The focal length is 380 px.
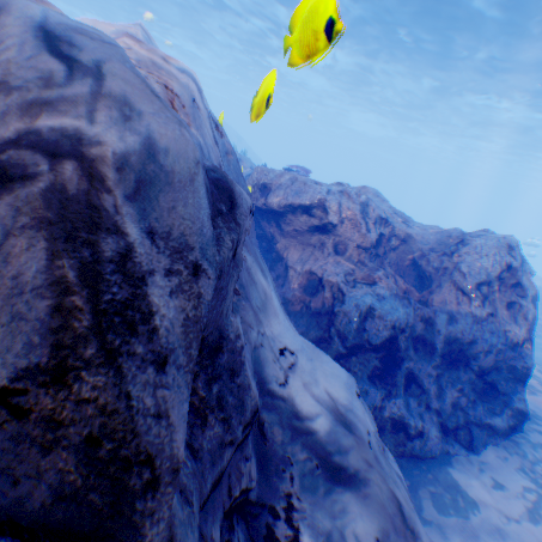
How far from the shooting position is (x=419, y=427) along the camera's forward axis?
5645mm

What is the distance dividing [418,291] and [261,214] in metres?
3.33

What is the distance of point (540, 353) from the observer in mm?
14551

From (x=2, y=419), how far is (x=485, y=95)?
33697mm

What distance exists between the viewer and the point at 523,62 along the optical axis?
20.8 metres

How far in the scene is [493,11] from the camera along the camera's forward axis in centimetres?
1652

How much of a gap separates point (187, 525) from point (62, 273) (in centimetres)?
119

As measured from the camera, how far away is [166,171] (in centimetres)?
153

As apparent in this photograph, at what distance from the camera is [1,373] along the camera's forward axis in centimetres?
115

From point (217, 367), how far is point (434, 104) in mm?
37974

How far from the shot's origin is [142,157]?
4.78ft

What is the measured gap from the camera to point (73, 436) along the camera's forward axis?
1.22 m

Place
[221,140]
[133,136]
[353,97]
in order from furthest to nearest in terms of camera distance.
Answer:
[353,97] → [221,140] → [133,136]

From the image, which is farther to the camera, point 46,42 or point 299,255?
point 299,255

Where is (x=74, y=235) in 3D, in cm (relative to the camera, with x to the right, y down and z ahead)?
(-68, -13, 125)

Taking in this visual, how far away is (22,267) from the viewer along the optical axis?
1.19 meters

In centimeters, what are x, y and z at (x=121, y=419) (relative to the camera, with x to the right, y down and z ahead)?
(-48, 46, 123)

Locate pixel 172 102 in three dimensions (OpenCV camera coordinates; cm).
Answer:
(-87, -150, 318)

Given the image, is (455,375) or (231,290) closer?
(231,290)

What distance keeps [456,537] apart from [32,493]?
5162 millimetres

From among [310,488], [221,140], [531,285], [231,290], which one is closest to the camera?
[231,290]

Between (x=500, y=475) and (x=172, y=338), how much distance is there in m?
5.92
